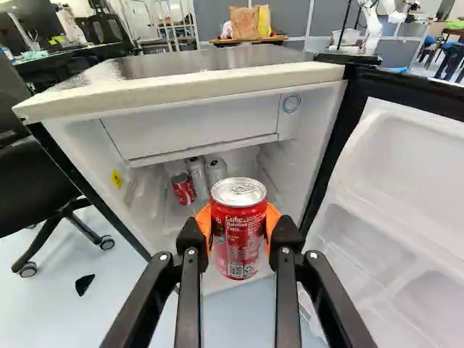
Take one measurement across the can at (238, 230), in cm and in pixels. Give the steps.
Physical span ≈ 11.5 cm
Edges: (238, 177), (238, 280)
Apparent span = 280 − 177 = 103 px
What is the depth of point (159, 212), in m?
0.509
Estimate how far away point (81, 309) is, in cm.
70.6
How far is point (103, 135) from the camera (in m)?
0.291
